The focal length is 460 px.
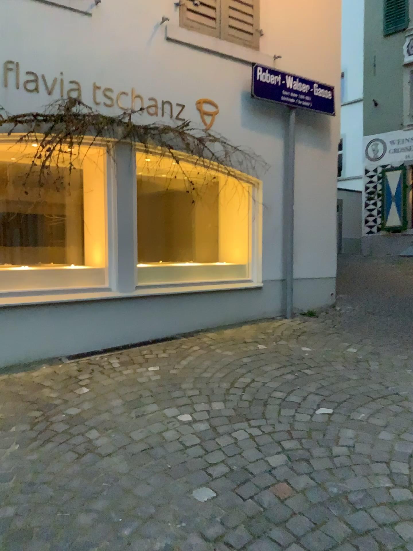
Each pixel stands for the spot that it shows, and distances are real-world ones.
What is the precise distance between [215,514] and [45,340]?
235cm

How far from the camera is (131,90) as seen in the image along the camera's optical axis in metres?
4.05

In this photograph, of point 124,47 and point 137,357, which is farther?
point 124,47

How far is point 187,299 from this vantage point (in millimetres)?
4535

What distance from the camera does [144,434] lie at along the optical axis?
2.49m

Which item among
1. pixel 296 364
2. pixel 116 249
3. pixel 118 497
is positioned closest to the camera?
pixel 118 497

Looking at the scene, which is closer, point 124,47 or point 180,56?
point 124,47

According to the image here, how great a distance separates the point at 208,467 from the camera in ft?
7.17

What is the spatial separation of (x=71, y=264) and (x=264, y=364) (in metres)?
1.88

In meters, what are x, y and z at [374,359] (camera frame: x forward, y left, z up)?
(3.60, -1.33, -0.71)

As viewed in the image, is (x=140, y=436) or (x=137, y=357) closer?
(x=140, y=436)

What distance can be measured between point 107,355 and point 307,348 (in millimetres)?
1676

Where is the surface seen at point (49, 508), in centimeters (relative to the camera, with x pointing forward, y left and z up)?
(190, 65, -99)

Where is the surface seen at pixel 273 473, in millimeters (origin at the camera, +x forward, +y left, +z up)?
(2111, -312, -943)

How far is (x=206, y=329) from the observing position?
4.55 m

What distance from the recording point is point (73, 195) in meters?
3.83

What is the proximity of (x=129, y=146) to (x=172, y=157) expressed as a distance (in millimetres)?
398

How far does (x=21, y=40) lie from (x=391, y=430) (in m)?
3.70

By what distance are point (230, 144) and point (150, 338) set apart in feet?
6.95

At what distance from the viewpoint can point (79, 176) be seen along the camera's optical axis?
13.0 ft

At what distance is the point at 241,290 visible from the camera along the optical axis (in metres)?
4.89

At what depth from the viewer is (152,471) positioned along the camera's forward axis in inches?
84.9

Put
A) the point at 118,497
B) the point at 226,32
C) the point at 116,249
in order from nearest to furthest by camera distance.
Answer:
the point at 118,497 → the point at 116,249 → the point at 226,32
